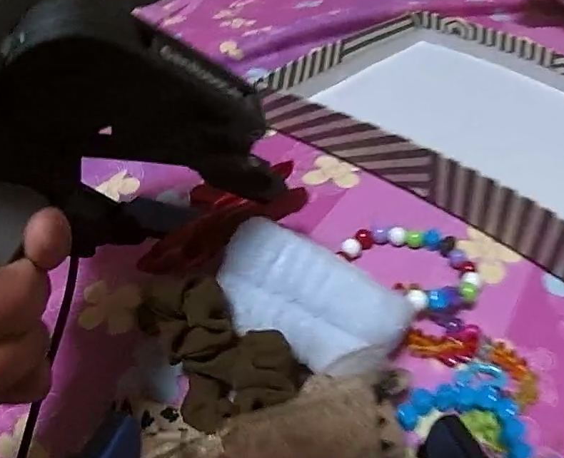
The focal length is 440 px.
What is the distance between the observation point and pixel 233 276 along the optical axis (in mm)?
177

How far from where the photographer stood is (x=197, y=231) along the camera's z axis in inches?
7.81

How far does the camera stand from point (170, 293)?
0.167m

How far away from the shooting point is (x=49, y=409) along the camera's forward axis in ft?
0.607

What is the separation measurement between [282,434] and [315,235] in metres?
0.138

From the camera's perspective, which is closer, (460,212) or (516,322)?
(516,322)

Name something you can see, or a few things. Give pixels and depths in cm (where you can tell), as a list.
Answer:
- tray (514, 142): 28.1 cm
- white folded cloth (314, 299): 16.4 cm
- bow (221, 227)

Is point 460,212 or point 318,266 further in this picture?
point 460,212

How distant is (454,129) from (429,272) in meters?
0.139

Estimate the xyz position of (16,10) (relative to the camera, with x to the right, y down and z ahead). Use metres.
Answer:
(-0.072, -0.064, 0.094)

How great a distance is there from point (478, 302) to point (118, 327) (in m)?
0.185

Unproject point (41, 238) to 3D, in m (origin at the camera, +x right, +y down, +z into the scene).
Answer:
(-0.066, 0.001, 0.108)

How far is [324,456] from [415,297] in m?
0.092

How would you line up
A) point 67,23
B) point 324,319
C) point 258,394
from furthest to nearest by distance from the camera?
point 324,319
point 258,394
point 67,23

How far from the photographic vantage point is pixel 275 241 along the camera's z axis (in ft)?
0.573

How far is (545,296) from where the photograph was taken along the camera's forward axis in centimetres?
19.1

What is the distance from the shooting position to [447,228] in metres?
0.233

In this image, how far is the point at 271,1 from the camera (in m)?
0.614
